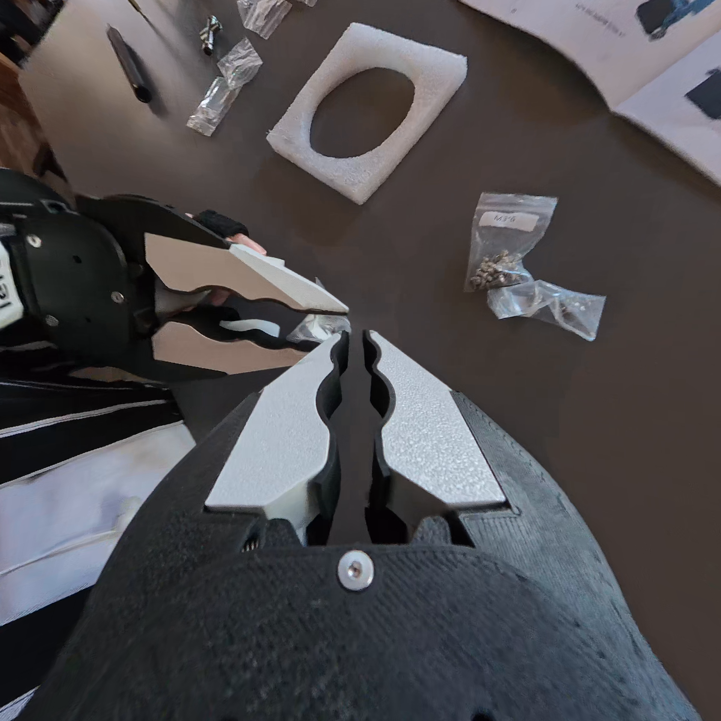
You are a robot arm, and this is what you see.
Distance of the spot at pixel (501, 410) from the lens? 172 millimeters
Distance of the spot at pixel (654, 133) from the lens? 166 millimeters
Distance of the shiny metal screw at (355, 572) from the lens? 53 millimeters
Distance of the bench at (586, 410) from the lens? 158 millimeters
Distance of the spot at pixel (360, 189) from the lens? 216 millimeters
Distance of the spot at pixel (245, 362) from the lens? 165 millimeters
